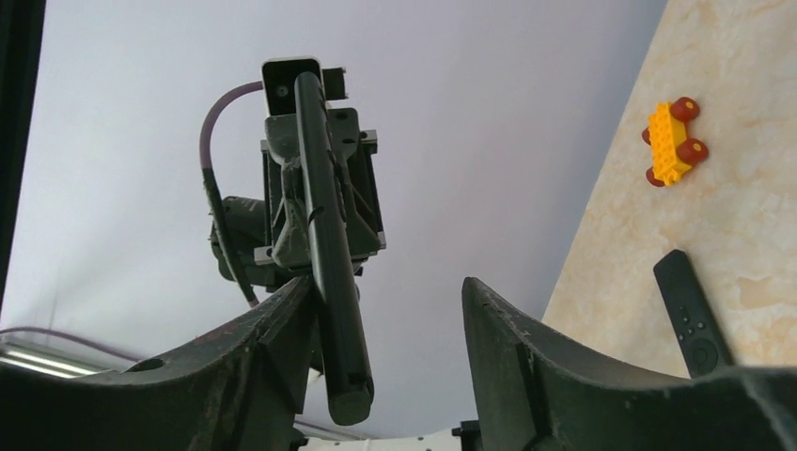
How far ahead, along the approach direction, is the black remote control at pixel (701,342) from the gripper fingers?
2.9in in the pointing direction.

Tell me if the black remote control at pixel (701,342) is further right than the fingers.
yep

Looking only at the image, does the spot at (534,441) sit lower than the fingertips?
Yep.

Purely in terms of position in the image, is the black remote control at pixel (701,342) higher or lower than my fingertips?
The black remote control at pixel (701,342) is lower in the image.

